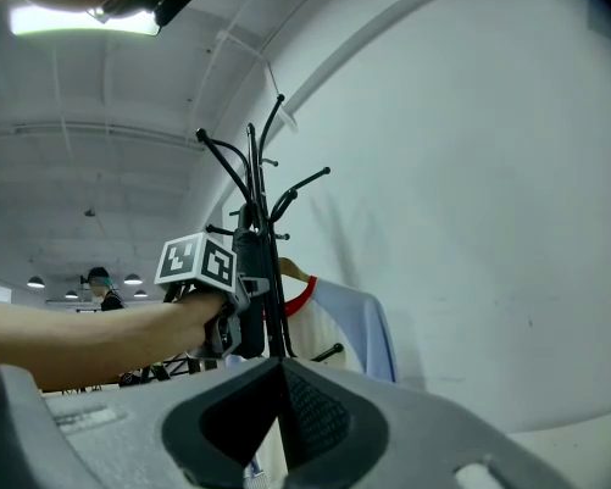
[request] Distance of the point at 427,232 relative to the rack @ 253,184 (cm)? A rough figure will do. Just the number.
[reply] 48
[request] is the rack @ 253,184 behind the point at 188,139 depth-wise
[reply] nope
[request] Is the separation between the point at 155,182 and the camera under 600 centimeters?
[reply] yep
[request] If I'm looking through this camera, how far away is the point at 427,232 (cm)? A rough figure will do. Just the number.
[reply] 46
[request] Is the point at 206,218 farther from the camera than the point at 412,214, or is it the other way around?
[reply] point at 206,218
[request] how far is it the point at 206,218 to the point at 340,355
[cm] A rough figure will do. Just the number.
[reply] 207
